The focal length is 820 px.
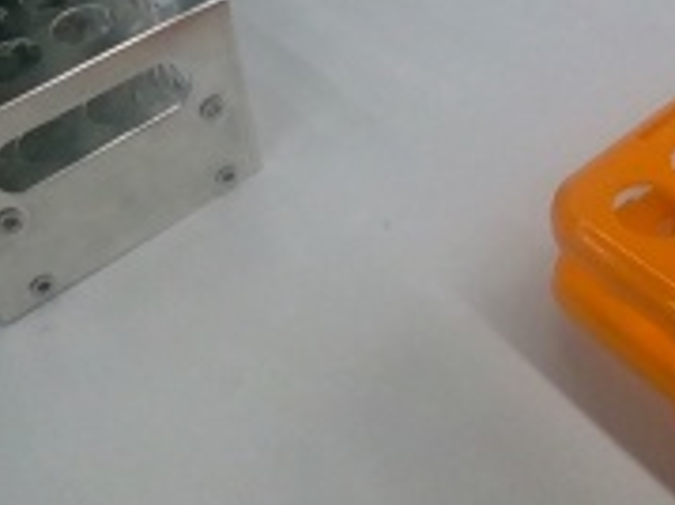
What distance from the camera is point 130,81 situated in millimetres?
241

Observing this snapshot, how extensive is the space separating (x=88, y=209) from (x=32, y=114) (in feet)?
0.135

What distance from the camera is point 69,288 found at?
0.266 metres

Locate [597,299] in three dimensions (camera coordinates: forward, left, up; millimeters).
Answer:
(213, -66, -12)

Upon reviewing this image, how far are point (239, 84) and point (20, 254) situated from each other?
0.279 ft

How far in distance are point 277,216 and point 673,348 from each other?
0.432 feet

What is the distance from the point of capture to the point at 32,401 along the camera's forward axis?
0.241 meters

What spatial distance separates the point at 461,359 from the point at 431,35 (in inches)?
5.92

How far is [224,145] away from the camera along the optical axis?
27.0 centimetres

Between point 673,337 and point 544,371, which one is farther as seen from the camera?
point 544,371

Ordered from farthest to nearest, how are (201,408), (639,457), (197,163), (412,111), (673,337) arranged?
(412,111), (197,163), (201,408), (639,457), (673,337)

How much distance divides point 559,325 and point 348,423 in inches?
2.64

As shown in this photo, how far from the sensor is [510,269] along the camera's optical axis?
0.254 meters

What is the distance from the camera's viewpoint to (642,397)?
0.735ft

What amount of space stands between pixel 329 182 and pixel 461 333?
0.245 ft

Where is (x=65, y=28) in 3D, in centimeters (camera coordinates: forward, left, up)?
(23.1, 7.9, 6.5)

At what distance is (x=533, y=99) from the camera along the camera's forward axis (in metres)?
0.300

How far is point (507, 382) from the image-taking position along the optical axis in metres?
0.231

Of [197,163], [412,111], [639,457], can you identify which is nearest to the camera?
[639,457]

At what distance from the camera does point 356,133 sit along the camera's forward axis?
29.8 cm

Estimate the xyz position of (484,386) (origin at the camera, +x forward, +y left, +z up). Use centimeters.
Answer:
(23.1, -4.0, -3.6)

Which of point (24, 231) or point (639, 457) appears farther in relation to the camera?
point (24, 231)

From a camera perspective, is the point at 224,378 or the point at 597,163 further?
the point at 224,378
